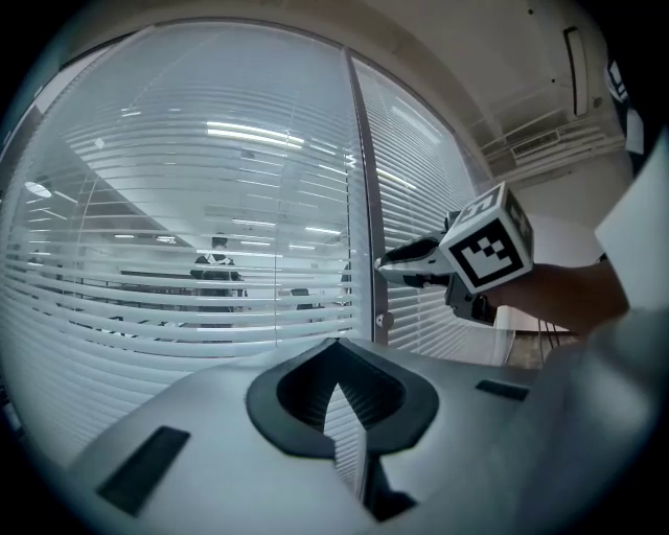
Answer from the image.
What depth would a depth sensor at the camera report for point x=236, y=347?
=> The camera sees point x=236, y=347 at a depth of 17.2 cm.
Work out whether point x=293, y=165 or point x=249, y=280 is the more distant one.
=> As for point x=293, y=165 and point x=249, y=280, the farther away is point x=293, y=165.
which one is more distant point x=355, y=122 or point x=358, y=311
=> Depth comparison of point x=355, y=122 and point x=358, y=311: the farther is point x=355, y=122.
